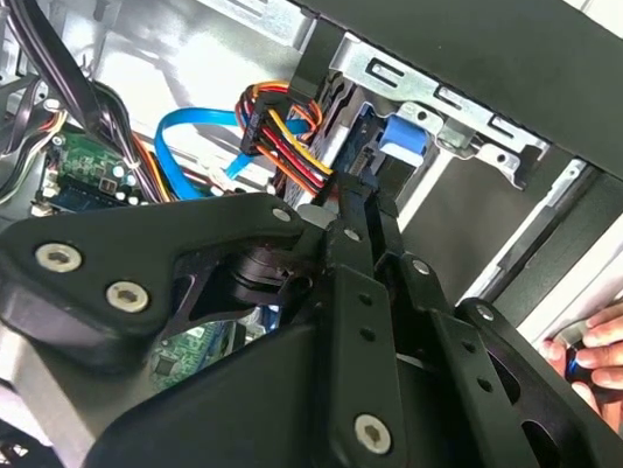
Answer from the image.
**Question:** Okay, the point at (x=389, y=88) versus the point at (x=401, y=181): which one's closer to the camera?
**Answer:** Closer: the point at (x=389, y=88)

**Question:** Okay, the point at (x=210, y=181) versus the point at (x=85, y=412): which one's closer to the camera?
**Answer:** Closer: the point at (x=85, y=412)

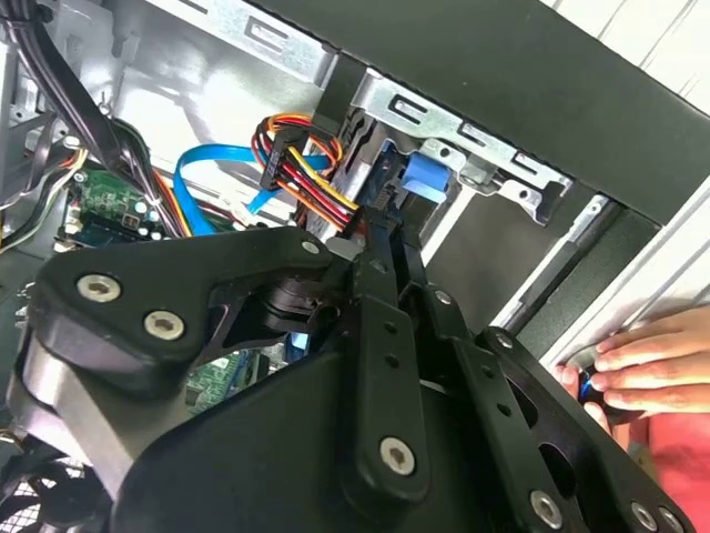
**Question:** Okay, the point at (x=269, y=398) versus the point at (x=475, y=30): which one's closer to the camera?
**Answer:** Closer: the point at (x=269, y=398)

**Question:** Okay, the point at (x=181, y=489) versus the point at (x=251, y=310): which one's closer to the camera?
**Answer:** Closer: the point at (x=181, y=489)

